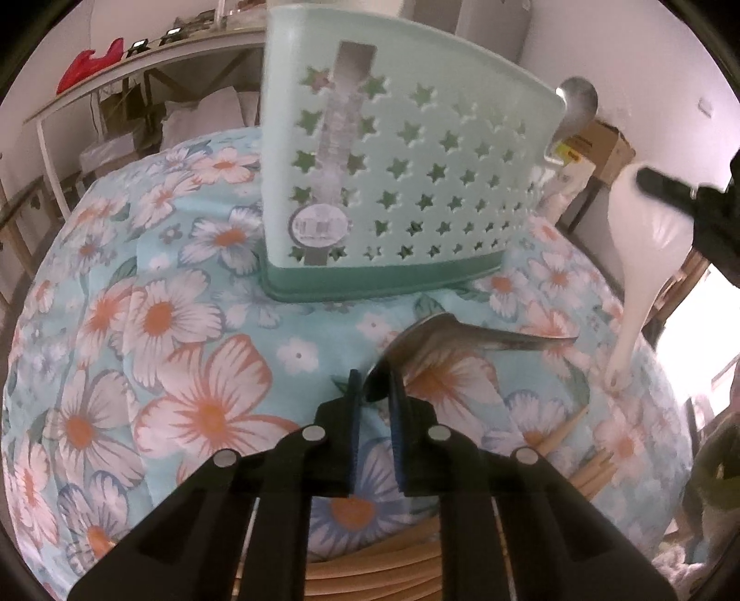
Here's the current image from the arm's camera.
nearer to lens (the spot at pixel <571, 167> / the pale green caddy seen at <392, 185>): the pale green caddy seen at <392, 185>
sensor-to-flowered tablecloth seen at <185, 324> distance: 118 millimeters
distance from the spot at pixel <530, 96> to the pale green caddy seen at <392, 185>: 79 millimeters
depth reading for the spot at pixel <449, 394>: 130 millimeters
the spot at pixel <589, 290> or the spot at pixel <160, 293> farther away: the spot at pixel <589, 290>
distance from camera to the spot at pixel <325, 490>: 63 millimeters
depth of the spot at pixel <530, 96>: 83 millimeters
